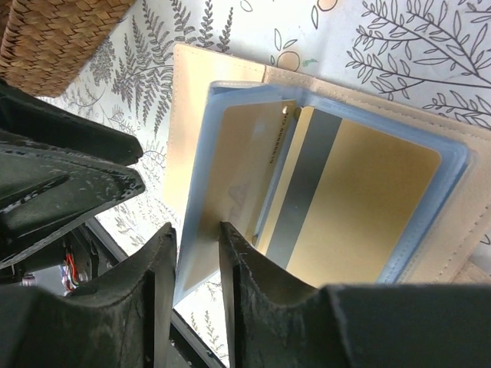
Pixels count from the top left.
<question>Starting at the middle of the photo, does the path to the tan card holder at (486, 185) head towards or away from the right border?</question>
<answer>towards</answer>
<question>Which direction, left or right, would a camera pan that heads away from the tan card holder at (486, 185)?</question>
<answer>left</answer>
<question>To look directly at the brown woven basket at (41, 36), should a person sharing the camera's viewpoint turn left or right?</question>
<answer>left</answer>
